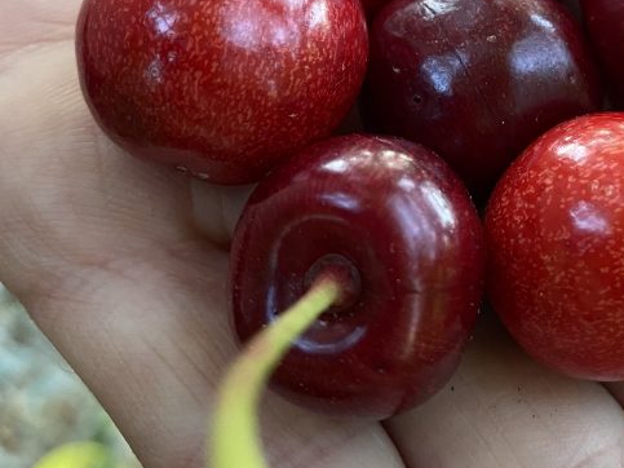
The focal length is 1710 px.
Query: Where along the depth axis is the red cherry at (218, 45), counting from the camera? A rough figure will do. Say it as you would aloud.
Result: thirteen centimetres
